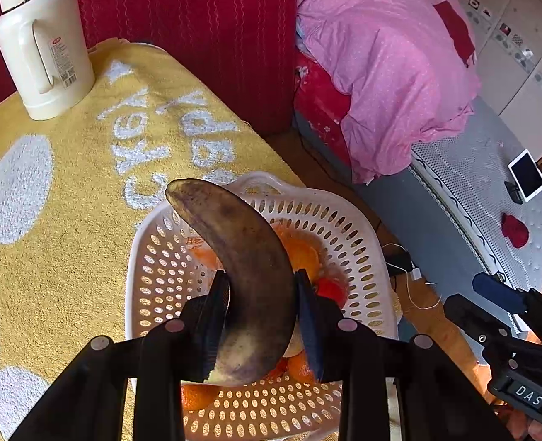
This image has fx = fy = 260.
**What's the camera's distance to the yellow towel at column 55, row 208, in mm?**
196 millimeters.

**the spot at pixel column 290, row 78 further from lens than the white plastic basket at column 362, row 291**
Yes.

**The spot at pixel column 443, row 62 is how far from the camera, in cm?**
68.3 centimeters.

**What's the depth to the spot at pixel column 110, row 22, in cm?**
46.2 centimeters.

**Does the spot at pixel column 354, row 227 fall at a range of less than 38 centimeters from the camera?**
Yes.

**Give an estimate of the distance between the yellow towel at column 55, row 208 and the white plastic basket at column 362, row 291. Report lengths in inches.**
11.8 inches.

